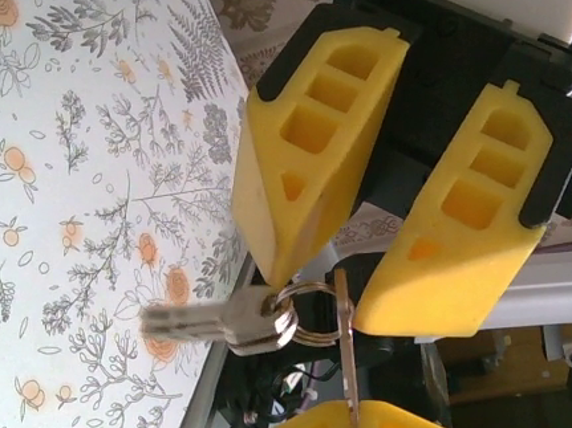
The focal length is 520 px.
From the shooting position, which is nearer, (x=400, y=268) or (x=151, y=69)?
(x=400, y=268)

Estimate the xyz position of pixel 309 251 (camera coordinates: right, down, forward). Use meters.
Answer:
(0.005, 0.008, 0.114)

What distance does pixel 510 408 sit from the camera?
4377 mm

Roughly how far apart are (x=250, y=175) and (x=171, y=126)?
342 millimetres

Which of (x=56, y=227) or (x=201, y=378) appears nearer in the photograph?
(x=56, y=227)

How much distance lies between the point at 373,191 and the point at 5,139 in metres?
0.204

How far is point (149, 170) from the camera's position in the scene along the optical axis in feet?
1.276

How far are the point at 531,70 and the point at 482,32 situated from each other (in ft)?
0.058

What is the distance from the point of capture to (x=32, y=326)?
0.262 m

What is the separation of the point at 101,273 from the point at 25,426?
0.095m

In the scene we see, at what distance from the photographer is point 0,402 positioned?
0.775ft

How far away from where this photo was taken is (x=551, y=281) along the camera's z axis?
391mm

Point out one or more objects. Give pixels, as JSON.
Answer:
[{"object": "key ring", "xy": [300, 314]}]

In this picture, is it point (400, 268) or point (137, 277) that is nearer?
point (400, 268)

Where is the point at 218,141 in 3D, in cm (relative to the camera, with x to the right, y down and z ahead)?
(-6.3, -6.9, 50.9)

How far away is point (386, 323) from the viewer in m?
0.099

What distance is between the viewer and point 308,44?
124 mm

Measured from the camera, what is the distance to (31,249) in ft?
0.901
